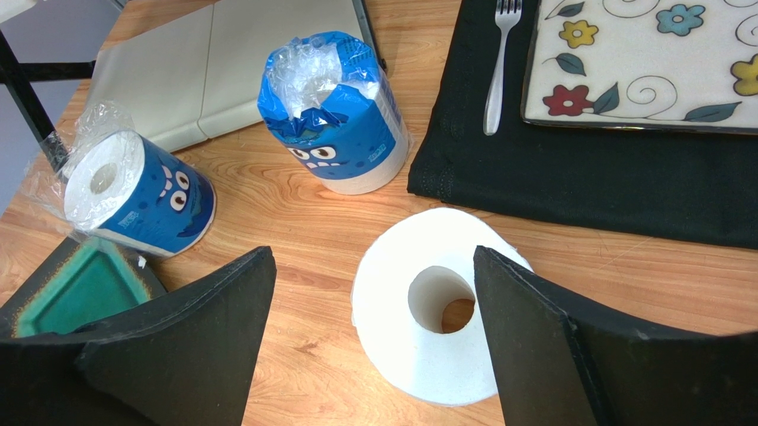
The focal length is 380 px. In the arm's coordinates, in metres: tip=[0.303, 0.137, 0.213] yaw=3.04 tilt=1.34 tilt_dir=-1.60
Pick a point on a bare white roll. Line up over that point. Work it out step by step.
Bare white roll: at (427, 310)
Going straight down, the gripper lands at: (430, 308)
Error right in the image ≈ -0.003 m
Error up in the image ≈ 0.000 m
Image right, in the arm's axes = (cos(yaw), sin(yaw)) = (cos(3.04), sin(3.04)) = (-0.995, 0.101)
Image up, in the arm's axes = (-sin(yaw), cos(yaw)) = (-0.101, -0.995)
Move = error right × image right + error up × image up = -0.003 × (-0.995, 0.101) + 0.000 × (-0.101, -0.995) = (0.003, 0.000) m
Target = tip + move = (0.303, 0.137) + (0.003, 0.000) = (0.306, 0.137) m
Length of the move = √(0.003² + 0.000²) = 0.003 m
Lined up already (within 0.02 m)? 0.003 < 0.02, so yes
